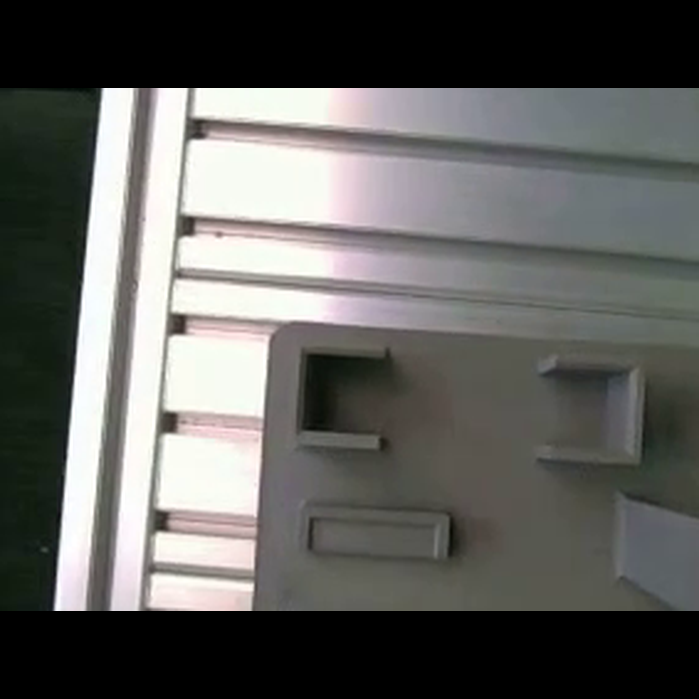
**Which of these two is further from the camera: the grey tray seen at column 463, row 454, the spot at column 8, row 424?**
spot at column 8, row 424

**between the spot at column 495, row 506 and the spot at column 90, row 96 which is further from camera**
spot at column 90, row 96

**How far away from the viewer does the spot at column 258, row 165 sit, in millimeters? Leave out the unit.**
406

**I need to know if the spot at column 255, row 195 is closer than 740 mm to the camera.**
Yes

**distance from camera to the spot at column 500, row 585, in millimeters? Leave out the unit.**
380

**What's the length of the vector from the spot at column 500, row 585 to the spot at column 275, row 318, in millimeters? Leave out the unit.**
139

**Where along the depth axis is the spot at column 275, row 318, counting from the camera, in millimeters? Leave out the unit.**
402

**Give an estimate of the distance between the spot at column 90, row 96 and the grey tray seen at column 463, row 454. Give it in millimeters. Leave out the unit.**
1049

